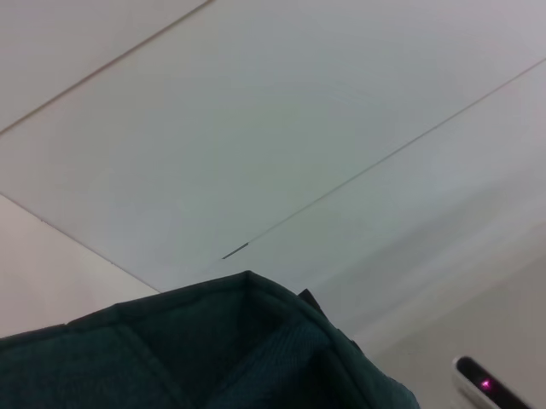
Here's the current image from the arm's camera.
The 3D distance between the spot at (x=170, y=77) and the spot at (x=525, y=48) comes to 19 inches.
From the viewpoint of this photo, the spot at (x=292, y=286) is 37 inches away.
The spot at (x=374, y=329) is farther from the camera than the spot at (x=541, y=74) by 26 inches.
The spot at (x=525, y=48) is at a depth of 26 inches.
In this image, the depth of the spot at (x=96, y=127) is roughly 18 inches.
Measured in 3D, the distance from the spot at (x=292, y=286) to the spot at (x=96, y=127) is 22 inches.
